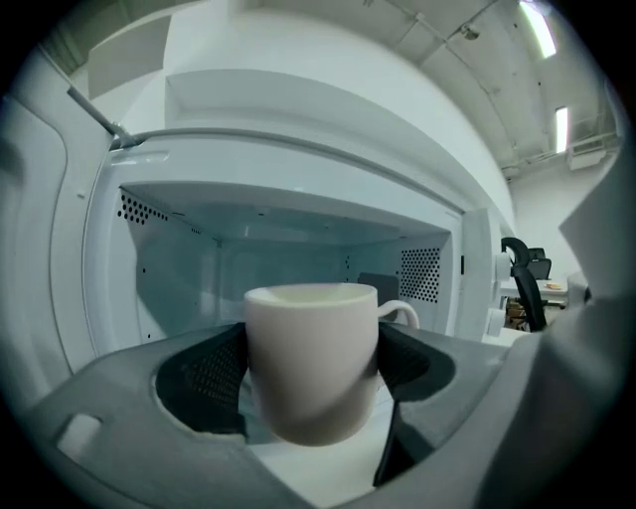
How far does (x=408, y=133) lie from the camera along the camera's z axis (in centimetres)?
46.3

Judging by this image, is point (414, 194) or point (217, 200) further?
point (414, 194)

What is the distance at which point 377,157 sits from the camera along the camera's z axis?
538 millimetres

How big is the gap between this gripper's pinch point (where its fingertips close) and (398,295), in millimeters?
140

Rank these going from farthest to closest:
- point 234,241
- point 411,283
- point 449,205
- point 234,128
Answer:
point 449,205
point 234,128
point 234,241
point 411,283

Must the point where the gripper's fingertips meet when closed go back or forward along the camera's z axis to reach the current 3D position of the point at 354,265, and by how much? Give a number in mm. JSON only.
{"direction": "forward", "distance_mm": 204}

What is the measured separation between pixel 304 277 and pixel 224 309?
0.195 m

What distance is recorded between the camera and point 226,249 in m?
0.290

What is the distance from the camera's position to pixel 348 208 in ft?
0.318

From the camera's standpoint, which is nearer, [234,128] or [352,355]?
[352,355]

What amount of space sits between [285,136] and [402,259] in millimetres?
513

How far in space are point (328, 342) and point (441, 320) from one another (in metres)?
0.162

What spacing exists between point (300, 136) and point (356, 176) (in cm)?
50.1

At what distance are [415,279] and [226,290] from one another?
0.348 m

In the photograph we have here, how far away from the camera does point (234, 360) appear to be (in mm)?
61

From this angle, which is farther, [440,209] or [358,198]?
[440,209]

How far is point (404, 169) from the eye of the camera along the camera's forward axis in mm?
590

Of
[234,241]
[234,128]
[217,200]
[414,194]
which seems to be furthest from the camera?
[234,128]

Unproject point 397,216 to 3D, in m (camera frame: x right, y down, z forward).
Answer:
(0.063, -0.028, 0.107)

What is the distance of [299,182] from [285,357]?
0.285 ft

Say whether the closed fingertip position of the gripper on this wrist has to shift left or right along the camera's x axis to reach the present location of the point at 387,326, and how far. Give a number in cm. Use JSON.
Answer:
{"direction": "right", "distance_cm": 3.2}

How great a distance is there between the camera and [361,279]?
0.286m

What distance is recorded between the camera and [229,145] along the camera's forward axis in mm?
369

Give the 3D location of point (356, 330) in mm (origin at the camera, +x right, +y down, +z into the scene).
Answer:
(18, 35, 62)

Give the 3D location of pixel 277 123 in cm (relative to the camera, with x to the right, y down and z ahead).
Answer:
(-13.5, -44.5, 41.8)

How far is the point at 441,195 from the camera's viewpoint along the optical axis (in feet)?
2.252

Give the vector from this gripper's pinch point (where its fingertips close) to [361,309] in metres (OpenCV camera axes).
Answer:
(0.012, -0.027, -0.046)
